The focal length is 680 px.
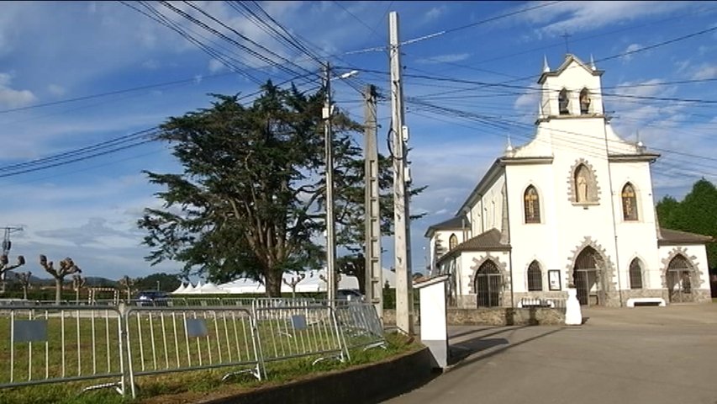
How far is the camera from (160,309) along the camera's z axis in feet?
26.0

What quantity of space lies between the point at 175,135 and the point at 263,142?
189 inches

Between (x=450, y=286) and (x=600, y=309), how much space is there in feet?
38.9

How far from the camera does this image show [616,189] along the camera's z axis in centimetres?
4362

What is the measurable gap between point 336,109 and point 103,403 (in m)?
24.4

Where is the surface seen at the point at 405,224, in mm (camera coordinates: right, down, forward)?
(1120, 530, 16188)

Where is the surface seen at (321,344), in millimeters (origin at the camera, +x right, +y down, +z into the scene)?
(-596, 2295, 10961)

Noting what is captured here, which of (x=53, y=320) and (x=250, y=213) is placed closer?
(x=53, y=320)

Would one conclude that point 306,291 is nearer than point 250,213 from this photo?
No

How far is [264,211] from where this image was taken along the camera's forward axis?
1452 inches

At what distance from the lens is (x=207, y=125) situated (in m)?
36.8

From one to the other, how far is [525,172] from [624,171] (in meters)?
6.34

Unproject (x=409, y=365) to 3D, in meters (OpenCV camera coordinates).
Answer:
(0.94, 2.98, 12.41)

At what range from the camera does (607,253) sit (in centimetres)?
4228

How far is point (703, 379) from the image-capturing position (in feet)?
38.8

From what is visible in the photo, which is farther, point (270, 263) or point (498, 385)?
point (270, 263)

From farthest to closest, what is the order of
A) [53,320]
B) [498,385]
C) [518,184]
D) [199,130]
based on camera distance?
[518,184]
[199,130]
[498,385]
[53,320]

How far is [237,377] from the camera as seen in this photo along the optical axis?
8680 mm

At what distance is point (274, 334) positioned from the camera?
33.0 ft

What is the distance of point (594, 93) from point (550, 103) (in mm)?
2892

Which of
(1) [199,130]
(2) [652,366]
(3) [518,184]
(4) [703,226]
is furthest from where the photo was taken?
(4) [703,226]

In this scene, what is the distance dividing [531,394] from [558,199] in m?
34.3

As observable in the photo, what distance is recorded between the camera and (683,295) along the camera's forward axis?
139ft
